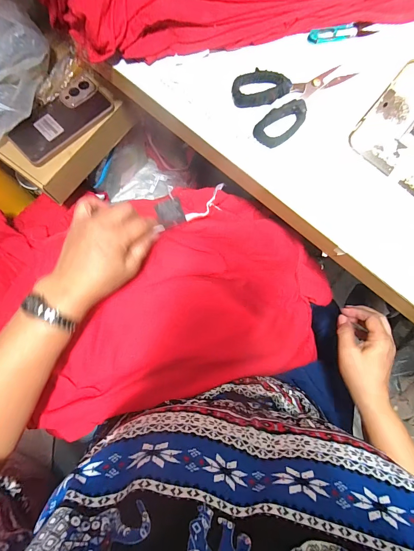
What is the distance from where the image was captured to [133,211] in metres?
0.33

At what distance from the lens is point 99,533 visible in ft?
0.58

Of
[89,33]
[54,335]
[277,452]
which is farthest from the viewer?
[89,33]

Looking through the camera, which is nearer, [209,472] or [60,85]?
[209,472]

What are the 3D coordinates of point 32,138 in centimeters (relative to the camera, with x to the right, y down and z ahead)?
(-28.4, -22.4, 47.6)

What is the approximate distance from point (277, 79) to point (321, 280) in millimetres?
304

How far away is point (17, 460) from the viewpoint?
49.9 centimetres

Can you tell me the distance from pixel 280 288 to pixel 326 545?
32.9 cm

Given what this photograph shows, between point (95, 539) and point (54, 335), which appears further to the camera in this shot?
point (54, 335)

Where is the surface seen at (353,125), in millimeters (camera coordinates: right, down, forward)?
(193, -198, 386)

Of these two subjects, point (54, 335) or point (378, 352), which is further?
point (378, 352)

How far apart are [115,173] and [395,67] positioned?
57.7 cm

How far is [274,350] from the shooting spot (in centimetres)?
43.2

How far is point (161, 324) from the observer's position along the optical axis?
0.38 metres

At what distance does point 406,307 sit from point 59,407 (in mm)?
446

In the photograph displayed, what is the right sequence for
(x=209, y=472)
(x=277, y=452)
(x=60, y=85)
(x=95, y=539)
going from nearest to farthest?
(x=95, y=539) < (x=209, y=472) < (x=277, y=452) < (x=60, y=85)

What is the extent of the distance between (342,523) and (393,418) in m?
0.21

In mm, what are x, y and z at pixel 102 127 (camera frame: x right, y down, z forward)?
(-177, -251, 493)

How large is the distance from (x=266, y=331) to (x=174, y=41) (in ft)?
1.34

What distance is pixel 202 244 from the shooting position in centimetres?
41.7

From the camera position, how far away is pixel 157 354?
14.44 inches

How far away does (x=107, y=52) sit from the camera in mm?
356

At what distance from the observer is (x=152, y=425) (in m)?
0.24
